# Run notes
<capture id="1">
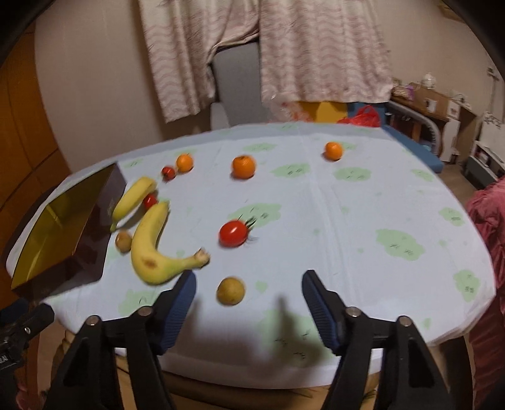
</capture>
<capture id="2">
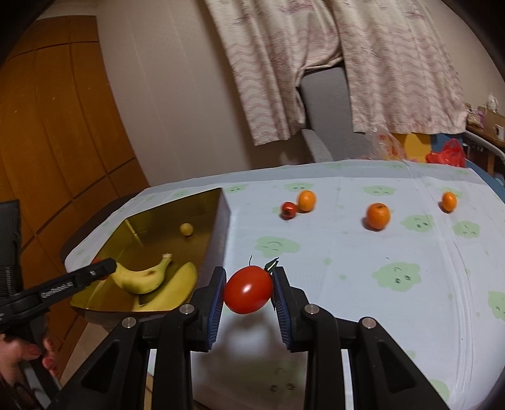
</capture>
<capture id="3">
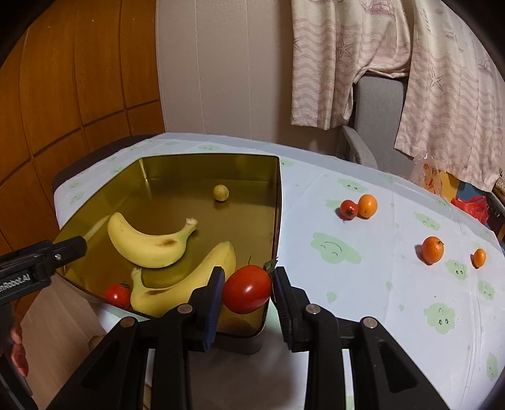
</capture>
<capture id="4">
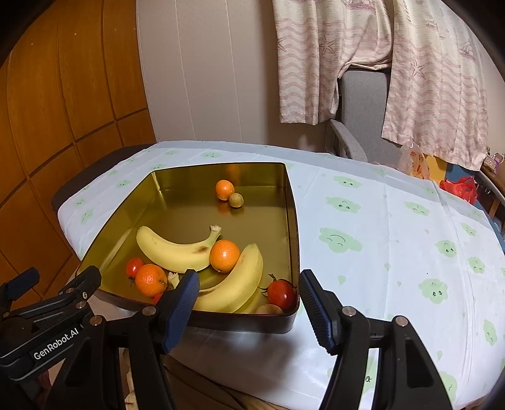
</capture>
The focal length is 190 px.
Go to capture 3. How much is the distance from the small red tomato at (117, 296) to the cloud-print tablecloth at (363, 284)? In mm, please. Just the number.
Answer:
253
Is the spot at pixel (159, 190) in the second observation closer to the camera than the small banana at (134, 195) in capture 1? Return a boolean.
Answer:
false
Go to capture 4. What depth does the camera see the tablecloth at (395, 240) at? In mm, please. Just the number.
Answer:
251
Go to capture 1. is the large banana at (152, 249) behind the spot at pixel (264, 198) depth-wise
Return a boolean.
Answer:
false
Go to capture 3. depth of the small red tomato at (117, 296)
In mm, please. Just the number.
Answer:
144
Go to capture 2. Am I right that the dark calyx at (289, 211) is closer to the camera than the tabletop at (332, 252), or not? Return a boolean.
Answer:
false
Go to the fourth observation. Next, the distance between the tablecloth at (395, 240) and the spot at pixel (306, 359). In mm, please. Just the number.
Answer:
236
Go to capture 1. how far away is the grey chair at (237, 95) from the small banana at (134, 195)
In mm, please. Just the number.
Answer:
929
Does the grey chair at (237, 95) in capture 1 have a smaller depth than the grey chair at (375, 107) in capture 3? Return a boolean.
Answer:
false
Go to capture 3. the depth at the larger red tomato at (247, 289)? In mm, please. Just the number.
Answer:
103
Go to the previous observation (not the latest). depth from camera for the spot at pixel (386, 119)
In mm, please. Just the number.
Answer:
690
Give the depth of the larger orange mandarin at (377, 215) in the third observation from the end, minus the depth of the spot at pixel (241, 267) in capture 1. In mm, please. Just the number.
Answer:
40
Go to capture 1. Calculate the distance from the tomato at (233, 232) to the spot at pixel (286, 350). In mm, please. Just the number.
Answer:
126
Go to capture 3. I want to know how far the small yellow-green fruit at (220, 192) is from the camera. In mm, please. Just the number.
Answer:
284
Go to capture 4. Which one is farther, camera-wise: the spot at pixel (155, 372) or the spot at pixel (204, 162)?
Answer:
spot at pixel (204, 162)
